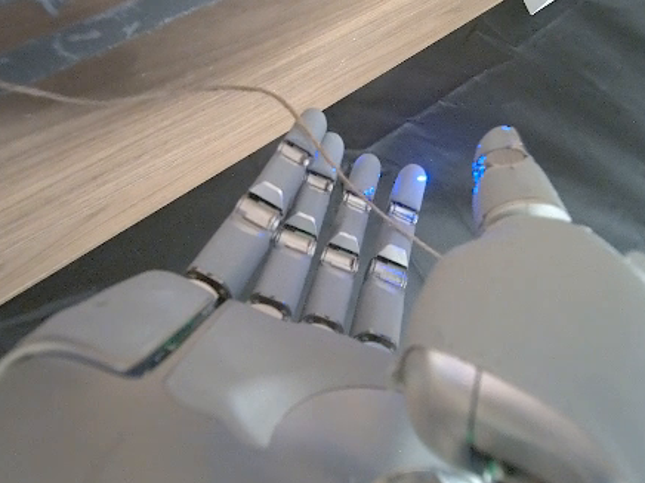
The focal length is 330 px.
- depth from camera for pixel (43, 222)
- 250 mm
- Depth-wise, how much farther is pixel (585, 115) than pixel (65, 43)?
- 443 mm
- Say the depth of pixel (537, 52).
- 587 mm
- 200 mm: is pixel (188, 324) farther than that from the camera?
- no
- Say which is more distant from the camera: pixel (90, 145) or pixel (503, 322).
- pixel (90, 145)
- What distance separates pixel (537, 52) from pixel (188, 324)?
- 748 mm
- Distance, pixel (65, 43) to pixel (503, 322)?
- 176 mm
- Could you tell me how far apart pixel (43, 222) and pixel (585, 115) really are?
- 785 mm
